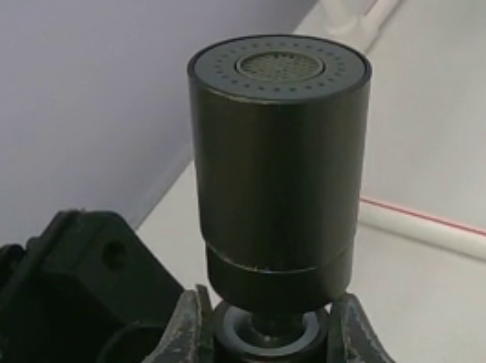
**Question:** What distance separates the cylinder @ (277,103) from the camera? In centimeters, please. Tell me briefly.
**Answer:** In this image, the depth of the cylinder @ (277,103) is roughly 9.8cm.

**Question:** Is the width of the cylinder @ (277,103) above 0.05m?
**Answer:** Nope.

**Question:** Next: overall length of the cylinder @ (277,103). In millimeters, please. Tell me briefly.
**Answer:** From one end to the other, the cylinder @ (277,103) is roughly 45mm.

